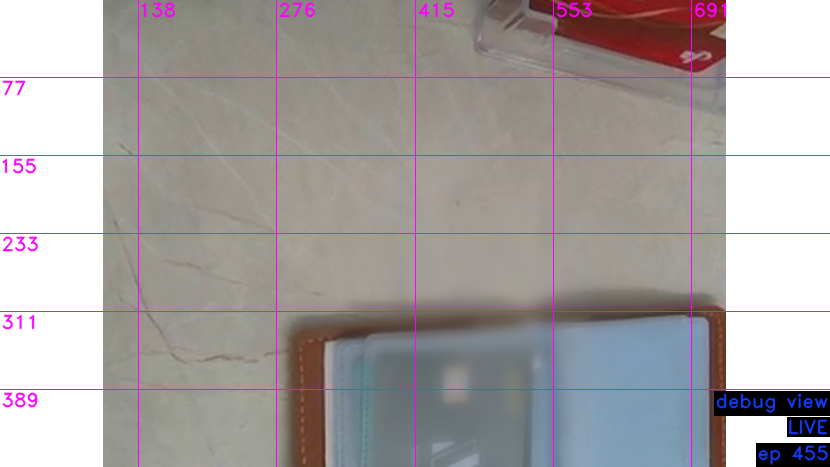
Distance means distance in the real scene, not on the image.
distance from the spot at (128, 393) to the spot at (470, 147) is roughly 5.0 inches
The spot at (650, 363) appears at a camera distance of 9.8 inches.
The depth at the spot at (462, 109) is 9.3 inches.
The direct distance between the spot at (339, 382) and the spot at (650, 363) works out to 4.2 inches.
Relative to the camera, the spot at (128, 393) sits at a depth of 8.1 inches.
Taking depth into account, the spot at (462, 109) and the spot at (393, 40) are 1.3 inches apart.
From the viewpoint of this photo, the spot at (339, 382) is 8.5 inches away.
